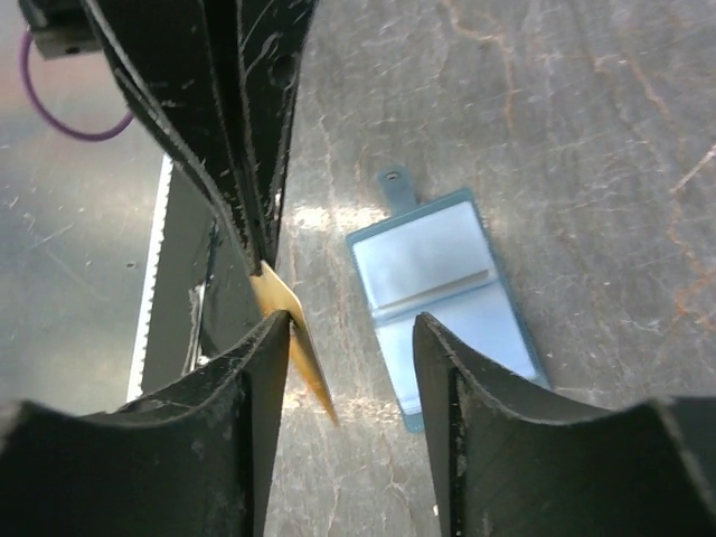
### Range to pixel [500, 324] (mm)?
303 millimeters

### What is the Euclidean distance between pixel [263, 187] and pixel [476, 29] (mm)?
301 millimeters

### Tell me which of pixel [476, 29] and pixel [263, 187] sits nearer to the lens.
Pixel [263, 187]

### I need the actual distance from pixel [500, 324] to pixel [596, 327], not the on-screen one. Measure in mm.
66 millimeters

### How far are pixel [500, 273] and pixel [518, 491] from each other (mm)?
272 millimeters

